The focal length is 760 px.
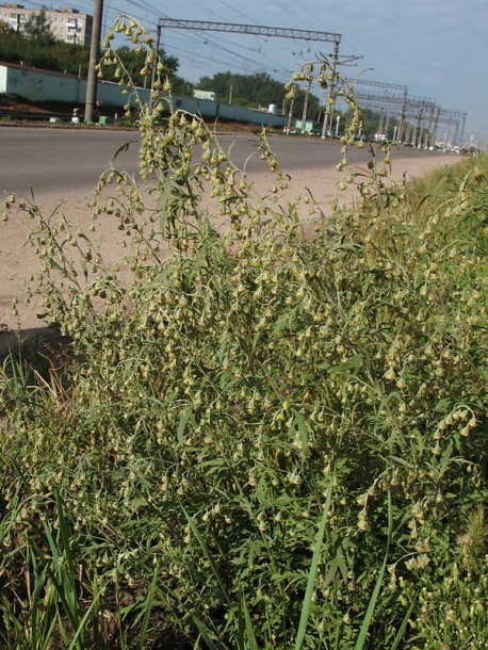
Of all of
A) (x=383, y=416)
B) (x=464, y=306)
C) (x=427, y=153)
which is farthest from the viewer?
(x=427, y=153)

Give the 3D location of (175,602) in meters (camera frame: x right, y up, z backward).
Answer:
(-0.23, -0.92, -2.51)

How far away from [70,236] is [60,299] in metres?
0.42

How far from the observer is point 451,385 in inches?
106

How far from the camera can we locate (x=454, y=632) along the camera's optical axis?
2.24 m

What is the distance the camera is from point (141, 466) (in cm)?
230

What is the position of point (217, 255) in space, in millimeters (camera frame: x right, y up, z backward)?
(-77, 206, -2240)

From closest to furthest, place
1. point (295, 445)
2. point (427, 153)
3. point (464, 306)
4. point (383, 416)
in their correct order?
point (295, 445) < point (383, 416) < point (464, 306) < point (427, 153)

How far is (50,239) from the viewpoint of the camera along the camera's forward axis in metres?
2.96

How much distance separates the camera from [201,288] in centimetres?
252

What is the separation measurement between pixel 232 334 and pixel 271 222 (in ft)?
1.55

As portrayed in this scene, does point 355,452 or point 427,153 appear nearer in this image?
point 355,452

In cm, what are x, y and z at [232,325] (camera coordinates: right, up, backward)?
(-3, 0, -225)

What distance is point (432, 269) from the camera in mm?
2207

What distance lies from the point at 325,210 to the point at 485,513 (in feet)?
28.5

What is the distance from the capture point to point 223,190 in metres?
2.60

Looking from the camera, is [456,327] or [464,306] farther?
[464,306]

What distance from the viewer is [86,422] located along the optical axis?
7.98 feet

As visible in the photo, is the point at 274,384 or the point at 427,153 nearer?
the point at 274,384

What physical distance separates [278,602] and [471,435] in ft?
2.84

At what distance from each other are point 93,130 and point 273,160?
96.2ft

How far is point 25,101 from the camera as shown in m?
43.0

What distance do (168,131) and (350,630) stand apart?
5.48ft
